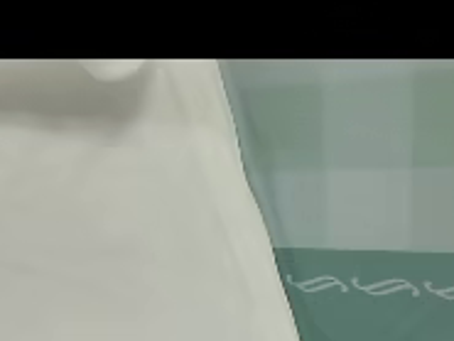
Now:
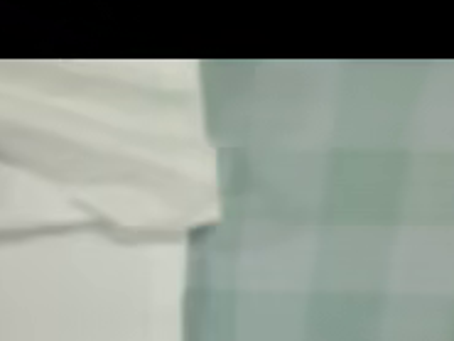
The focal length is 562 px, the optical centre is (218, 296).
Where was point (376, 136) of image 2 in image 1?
out of view
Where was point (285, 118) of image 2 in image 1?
out of view
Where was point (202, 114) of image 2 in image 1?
out of view
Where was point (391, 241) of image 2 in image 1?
out of view
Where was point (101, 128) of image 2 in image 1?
out of view
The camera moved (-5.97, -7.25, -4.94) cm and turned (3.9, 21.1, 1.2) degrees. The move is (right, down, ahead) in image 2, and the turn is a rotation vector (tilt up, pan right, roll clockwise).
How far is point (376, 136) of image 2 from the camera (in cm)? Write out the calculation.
Match in image 1: out of view, so can't triangulate
Estimated depth ≈ 28.5 cm
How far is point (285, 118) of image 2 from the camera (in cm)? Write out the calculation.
Match in image 1: out of view, so can't triangulate
Estimated depth ≈ 28.5 cm
